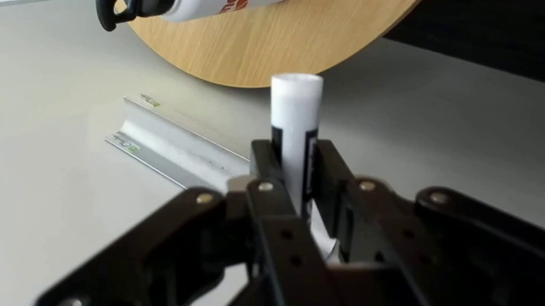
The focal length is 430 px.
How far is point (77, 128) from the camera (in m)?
0.56
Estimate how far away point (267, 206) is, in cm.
11.7
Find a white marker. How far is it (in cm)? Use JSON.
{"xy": [296, 87], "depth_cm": 15.6}
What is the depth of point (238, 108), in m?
0.67
